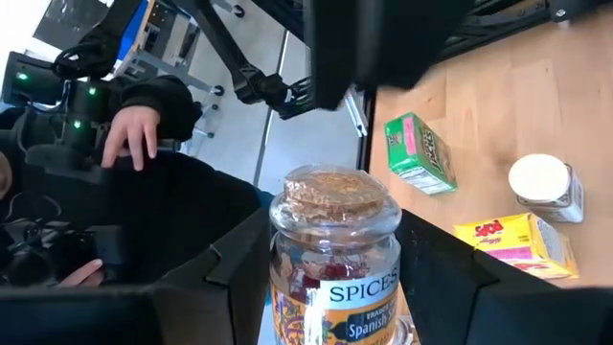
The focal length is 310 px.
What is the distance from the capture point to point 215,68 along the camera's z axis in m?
3.542

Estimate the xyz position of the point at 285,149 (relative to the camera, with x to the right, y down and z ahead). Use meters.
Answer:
(-0.143, -0.163, 2.338)

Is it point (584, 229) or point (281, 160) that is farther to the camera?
point (281, 160)

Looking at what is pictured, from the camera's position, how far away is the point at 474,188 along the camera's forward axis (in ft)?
1.396

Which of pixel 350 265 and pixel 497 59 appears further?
pixel 497 59

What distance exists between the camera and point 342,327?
84mm

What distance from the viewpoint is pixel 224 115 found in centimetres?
342.6

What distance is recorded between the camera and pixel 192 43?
12.209 ft

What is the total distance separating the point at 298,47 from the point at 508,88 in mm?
2461

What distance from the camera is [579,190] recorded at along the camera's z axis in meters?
0.322

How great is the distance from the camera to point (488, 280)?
6.1 cm

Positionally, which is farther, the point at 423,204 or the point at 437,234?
the point at 423,204

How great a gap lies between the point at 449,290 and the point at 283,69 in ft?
9.301

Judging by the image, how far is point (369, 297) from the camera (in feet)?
0.269

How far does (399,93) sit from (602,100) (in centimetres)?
28.8

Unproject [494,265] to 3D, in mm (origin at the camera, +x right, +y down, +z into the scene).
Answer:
(41, 20, 66)

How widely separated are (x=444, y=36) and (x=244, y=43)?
3807 millimetres

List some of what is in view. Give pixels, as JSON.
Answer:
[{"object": "cork-topped glass spice jar", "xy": [334, 254]}]
